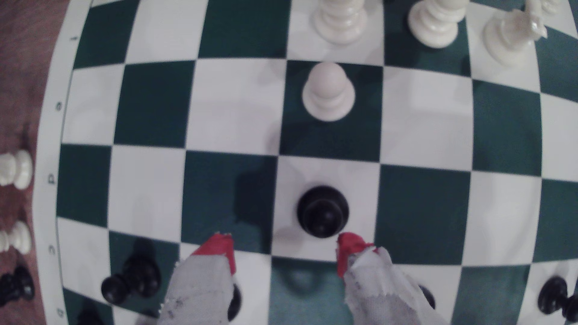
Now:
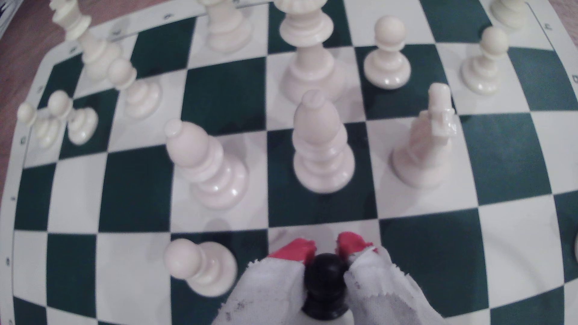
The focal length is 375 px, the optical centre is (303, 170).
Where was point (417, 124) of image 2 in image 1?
[513, 16]
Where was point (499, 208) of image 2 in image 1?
[554, 100]
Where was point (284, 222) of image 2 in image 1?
[398, 62]
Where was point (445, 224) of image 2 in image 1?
[518, 97]
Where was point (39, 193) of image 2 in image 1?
[115, 25]
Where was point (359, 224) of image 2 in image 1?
[458, 77]
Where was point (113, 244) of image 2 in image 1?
[216, 68]
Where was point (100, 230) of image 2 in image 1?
[201, 55]
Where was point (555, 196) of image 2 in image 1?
out of view
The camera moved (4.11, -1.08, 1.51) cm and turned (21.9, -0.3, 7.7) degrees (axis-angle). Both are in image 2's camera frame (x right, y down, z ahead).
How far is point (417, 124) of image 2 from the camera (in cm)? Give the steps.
In image 1: (513, 16)
Lens distortion: too large to triangulate
Estimated depth ~ 11.0 cm
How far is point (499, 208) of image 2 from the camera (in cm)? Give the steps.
In image 1: (554, 100)
Lens distortion: too large to triangulate
Estimated depth ~ 11.6 cm
